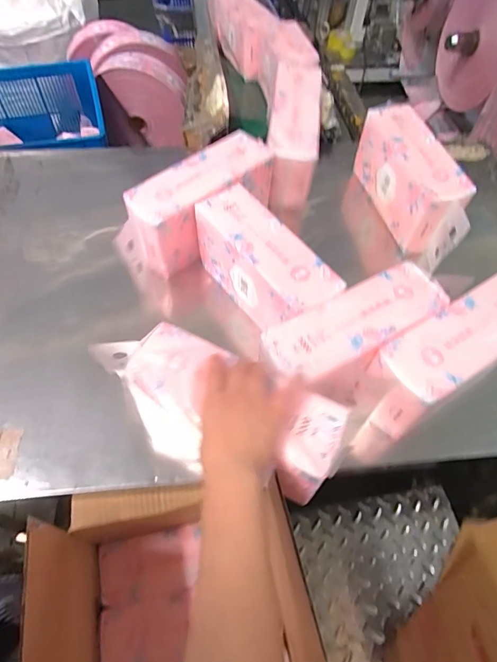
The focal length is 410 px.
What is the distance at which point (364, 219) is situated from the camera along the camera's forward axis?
33.21 inches

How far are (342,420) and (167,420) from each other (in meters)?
0.327

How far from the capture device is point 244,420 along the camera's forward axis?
1.284ft

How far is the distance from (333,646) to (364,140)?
894mm

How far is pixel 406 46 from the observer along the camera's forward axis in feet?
6.605

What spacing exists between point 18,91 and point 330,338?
1.796 meters

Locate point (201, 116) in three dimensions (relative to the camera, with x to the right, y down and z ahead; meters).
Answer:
(-0.103, -0.465, 0.889)

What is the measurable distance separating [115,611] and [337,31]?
8.924ft

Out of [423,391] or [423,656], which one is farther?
[423,656]

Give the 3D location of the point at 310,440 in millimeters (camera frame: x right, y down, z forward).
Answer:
(66, 117, 438)

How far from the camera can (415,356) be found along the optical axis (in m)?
0.498

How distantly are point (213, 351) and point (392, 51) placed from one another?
245.8 cm

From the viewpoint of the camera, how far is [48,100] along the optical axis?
168.3 cm

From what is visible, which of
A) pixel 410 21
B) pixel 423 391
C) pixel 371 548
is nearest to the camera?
pixel 423 391

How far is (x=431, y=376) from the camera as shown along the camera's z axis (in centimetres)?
48.3

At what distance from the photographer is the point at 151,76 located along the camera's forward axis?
166.3cm

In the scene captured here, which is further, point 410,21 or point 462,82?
point 410,21

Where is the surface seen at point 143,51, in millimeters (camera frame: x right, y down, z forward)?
(-445, -1190, 1745)

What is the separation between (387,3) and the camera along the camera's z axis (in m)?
2.167

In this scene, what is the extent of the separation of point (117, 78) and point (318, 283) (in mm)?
1598

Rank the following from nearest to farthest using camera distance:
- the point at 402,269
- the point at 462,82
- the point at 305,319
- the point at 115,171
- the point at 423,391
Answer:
the point at 423,391 → the point at 305,319 → the point at 402,269 → the point at 115,171 → the point at 462,82

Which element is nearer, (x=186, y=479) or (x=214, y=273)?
(x=186, y=479)

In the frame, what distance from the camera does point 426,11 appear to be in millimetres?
1810
